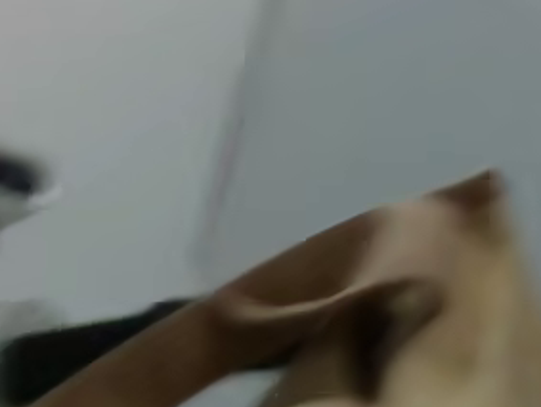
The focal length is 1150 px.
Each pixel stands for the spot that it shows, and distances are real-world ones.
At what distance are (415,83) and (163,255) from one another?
11.00 inches

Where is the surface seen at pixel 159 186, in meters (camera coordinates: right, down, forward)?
(-0.099, -0.015, 1.054)

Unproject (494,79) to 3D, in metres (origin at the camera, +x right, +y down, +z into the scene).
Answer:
(0.174, -0.097, 0.897)

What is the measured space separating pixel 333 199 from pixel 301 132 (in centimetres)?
8.6

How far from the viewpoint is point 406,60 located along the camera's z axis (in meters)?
0.973

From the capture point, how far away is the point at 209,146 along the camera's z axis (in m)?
1.089

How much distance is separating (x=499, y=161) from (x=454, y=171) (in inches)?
1.67

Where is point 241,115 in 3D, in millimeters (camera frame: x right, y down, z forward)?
(-26, -82, 1102)

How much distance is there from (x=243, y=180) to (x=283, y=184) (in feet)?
0.178

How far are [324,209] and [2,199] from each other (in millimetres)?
565

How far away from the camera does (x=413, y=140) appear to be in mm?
935

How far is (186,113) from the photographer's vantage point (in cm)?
107.3

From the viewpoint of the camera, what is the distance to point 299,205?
39.57 inches

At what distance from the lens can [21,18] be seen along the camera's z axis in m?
0.966

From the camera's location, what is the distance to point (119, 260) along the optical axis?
102.5 centimetres

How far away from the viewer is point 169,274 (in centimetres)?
106.0

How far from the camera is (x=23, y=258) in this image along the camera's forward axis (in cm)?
96.6
